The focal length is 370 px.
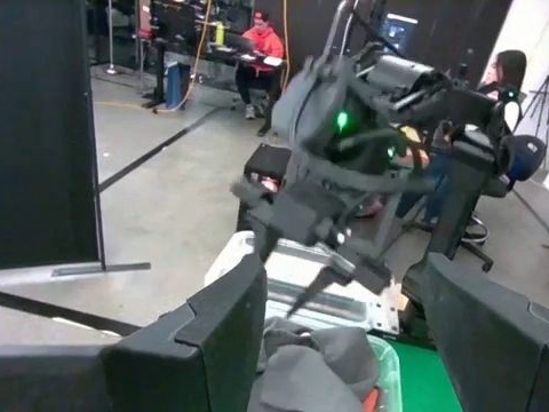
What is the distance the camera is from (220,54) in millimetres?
3806

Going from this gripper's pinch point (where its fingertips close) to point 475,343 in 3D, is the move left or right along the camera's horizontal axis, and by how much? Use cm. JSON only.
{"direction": "right", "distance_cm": 2.1}

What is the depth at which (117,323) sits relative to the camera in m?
1.65

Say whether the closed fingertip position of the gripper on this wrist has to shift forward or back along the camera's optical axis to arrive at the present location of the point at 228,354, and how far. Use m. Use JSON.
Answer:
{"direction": "back", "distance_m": 0.037}

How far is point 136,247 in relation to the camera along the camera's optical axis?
2.10 meters

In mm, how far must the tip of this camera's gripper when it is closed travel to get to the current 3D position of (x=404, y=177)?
275

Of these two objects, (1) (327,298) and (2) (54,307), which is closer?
(1) (327,298)

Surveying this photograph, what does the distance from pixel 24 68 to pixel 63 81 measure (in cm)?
11.8

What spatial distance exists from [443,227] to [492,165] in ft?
0.44

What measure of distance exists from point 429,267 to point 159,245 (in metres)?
2.17

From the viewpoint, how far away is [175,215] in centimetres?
243.1

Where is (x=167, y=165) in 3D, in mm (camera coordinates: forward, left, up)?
(3028, 839, 321)

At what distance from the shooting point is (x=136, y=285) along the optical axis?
1855mm

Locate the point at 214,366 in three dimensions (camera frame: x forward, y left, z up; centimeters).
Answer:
(6.5, 1.0, -2.8)

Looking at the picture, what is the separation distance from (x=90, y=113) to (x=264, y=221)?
4.625ft

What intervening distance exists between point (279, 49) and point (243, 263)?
4221 millimetres

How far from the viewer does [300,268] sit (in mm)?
786

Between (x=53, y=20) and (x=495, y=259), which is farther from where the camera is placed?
(x=495, y=259)

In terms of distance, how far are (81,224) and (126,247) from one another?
14.96 inches

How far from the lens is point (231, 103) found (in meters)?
4.50

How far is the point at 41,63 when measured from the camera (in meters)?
1.38

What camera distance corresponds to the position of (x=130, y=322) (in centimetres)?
165.8

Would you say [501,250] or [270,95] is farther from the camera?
[270,95]

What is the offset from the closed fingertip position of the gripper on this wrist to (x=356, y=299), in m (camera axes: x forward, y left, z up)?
(0.633, -0.147, -0.170)

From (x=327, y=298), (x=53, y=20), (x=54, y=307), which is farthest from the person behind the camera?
(x=54, y=307)

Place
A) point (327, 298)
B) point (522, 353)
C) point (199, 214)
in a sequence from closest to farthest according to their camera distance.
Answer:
point (522, 353)
point (327, 298)
point (199, 214)

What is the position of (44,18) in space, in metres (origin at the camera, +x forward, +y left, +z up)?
(1.316, 0.769, 0.628)
